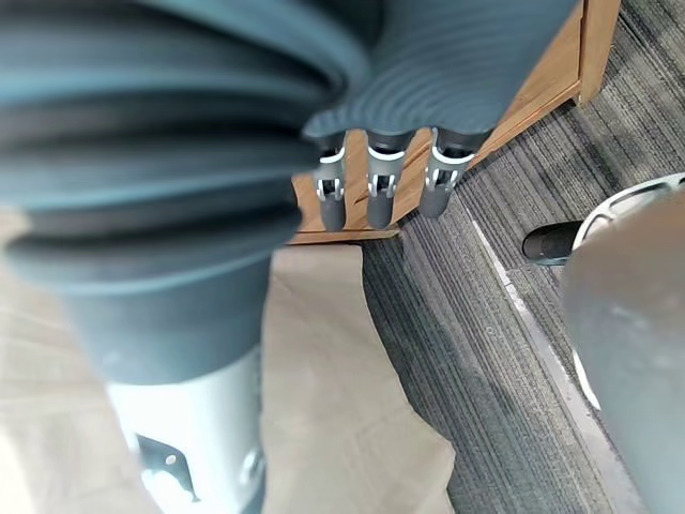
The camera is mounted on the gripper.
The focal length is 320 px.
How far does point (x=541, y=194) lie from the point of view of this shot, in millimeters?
~554 millimeters
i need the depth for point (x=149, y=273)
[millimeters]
~52 millimeters
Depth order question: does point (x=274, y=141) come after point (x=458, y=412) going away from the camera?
no
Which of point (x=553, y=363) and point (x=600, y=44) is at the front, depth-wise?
point (x=600, y=44)
